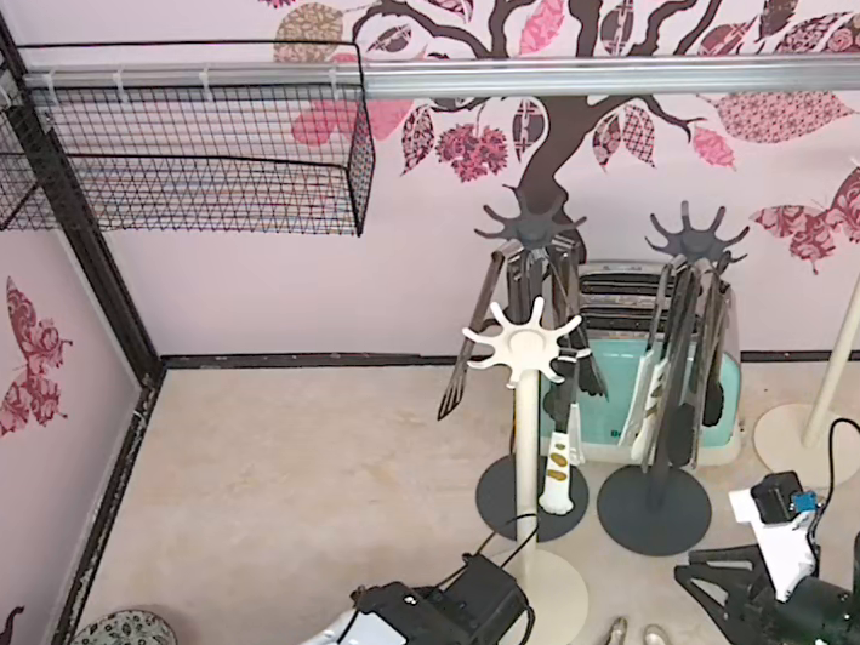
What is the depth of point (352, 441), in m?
1.145
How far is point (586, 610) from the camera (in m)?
0.983
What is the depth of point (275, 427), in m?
1.169
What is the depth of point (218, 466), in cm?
112.4
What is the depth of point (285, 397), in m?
1.194
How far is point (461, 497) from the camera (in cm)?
108.4
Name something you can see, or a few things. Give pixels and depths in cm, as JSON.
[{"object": "grey utensil rack", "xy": [664, 508], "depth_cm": 107.1}, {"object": "steel tongs white tips", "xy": [643, 421], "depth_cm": 86.1}, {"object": "steel tongs", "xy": [651, 637], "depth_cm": 96.6}, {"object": "white handled tongs", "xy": [568, 447], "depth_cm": 73.6}]
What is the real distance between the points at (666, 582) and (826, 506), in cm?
39.0
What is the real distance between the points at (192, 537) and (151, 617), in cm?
14.6
